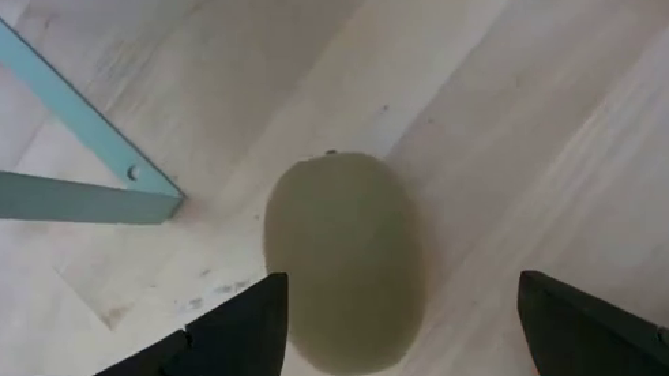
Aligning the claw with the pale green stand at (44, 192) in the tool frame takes 99 millimeters to the left and 18 millimeters up.
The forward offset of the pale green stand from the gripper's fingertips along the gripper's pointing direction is 19 millimeters.
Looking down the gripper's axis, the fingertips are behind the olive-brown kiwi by 40 millimeters.
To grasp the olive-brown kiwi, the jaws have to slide left.
